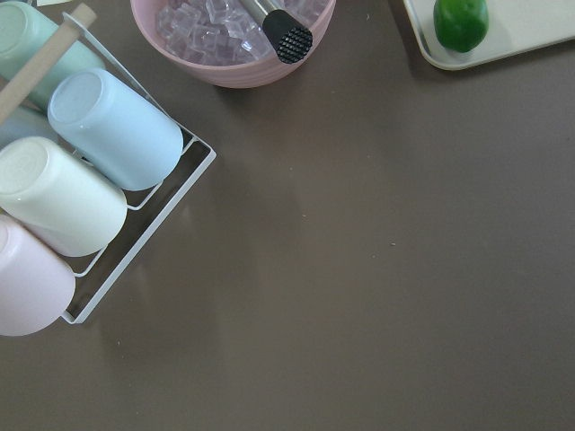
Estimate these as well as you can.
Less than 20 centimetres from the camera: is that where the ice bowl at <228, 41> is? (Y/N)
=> N
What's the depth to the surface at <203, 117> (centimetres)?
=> 45.6 centimetres
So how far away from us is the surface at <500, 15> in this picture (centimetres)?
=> 43.4 centimetres
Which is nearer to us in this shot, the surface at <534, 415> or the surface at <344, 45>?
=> the surface at <534, 415>
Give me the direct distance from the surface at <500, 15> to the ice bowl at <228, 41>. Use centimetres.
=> 28.4 centimetres
